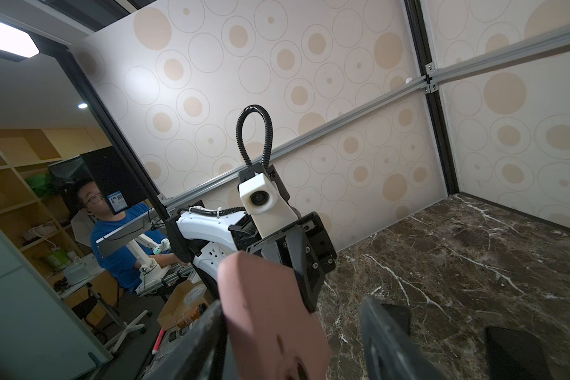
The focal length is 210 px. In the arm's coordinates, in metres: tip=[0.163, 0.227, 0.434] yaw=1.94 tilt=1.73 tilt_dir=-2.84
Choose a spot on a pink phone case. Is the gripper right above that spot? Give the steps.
Pink phone case: at (279, 339)
Spot straight below the gripper: below the image
Error right in the image: about -0.013 m
Error up in the image: about 0.002 m
Image right, in the arm's axes = (cos(yaw), sin(yaw)) = (cos(1.94), sin(1.94)) = (-0.361, 0.933)
Image up, in the arm's axes = (-sin(yaw), cos(yaw)) = (-0.933, -0.361)
Move = error right * image right + error up * image up = -0.013 * (-0.361, 0.933) + 0.002 * (-0.933, -0.361) = (0.003, -0.013) m
Target = tip + move = (0.163, 0.227) + (0.003, -0.013) = (0.166, 0.214) m
Length of the move = sqrt(0.003^2 + (-0.013)^2) = 0.013 m
Lined up (within 0.02 m)? 0.013 < 0.02, so yes
